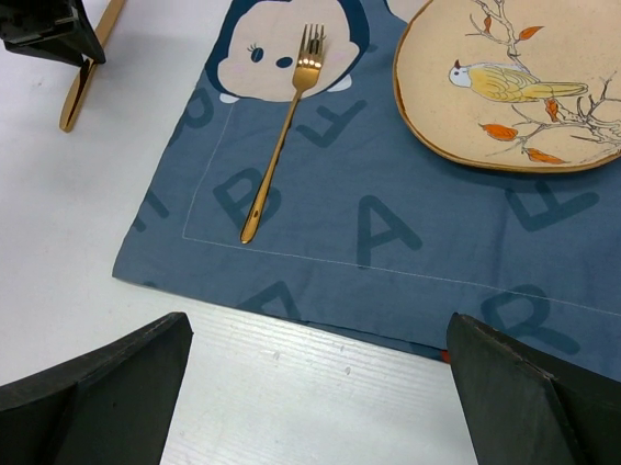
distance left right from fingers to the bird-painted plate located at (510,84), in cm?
15.3 centimetres to the right
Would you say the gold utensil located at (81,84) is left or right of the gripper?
Left
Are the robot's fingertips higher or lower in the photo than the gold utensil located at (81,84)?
Lower
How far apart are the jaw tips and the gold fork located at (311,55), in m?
Roughly 0.323 metres
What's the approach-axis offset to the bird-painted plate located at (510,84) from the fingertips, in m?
Roughly 0.248 metres
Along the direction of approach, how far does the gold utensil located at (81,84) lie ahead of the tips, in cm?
Roughly 34.3 centimetres
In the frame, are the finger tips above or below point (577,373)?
Above
